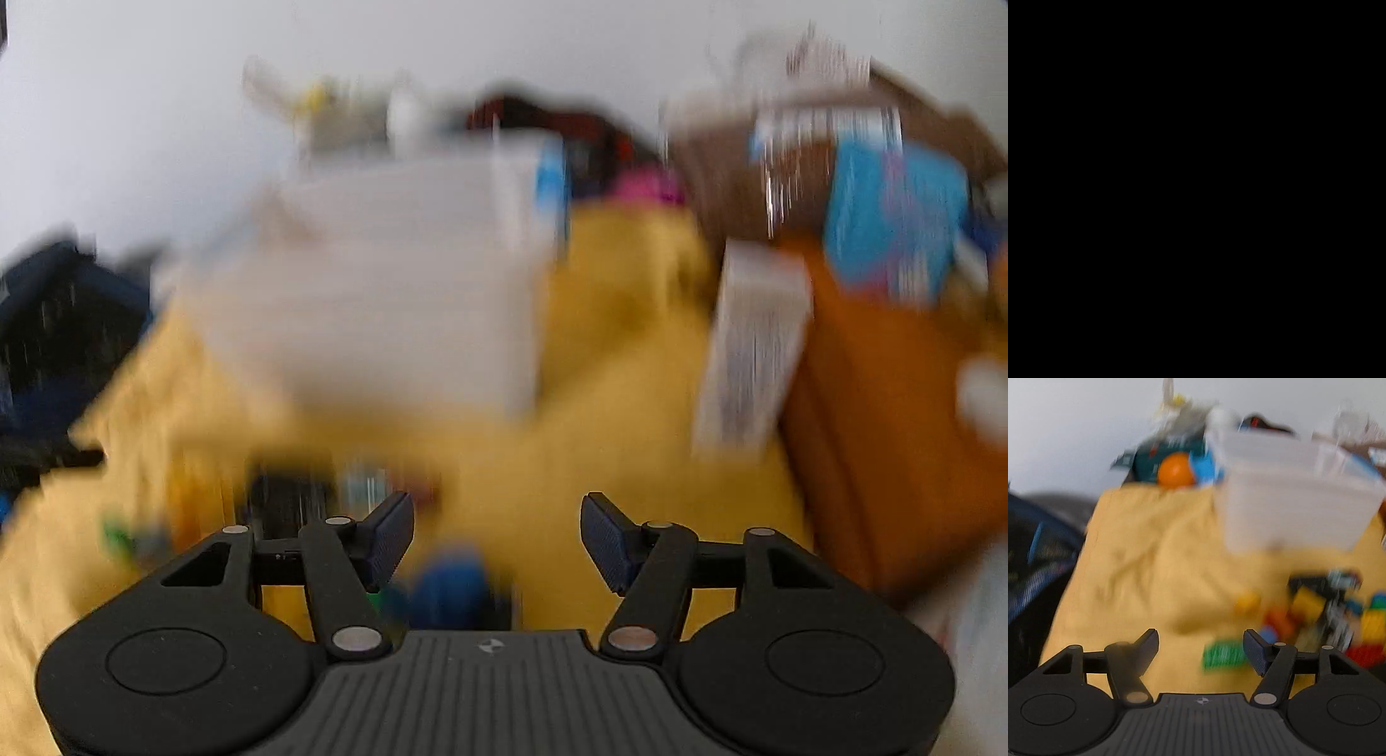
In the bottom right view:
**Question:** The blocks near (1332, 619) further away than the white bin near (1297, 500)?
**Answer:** No.

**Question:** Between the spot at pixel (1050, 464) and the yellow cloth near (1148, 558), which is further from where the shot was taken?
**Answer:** Given the yellow cloth near (1148, 558) and the spot at pixel (1050, 464), the farther one from the lens is the spot at pixel (1050, 464).

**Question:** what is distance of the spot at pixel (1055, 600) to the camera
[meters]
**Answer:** Seen from the camera, the spot at pixel (1055, 600) lies at a depth of 0.455m.

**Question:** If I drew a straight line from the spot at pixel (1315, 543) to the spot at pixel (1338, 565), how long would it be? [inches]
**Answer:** The direct distance between the spot at pixel (1315, 543) and the spot at pixel (1338, 565) works out to 2.1in.

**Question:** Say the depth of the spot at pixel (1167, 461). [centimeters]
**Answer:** The range from the camera to the spot at pixel (1167, 461) is 42.6cm.

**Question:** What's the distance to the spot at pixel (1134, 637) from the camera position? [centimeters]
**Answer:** The range from the camera to the spot at pixel (1134, 637) is 19.2cm.

